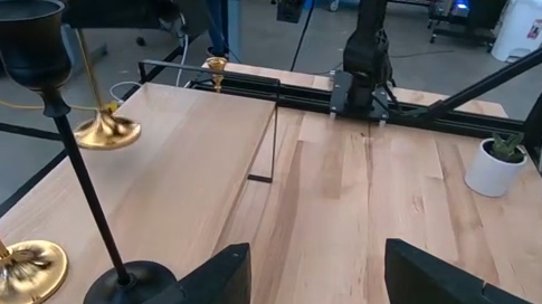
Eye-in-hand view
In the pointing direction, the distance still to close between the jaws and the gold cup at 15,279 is 132 mm.
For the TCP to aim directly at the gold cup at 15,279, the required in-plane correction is 214 mm left and 96 mm down.
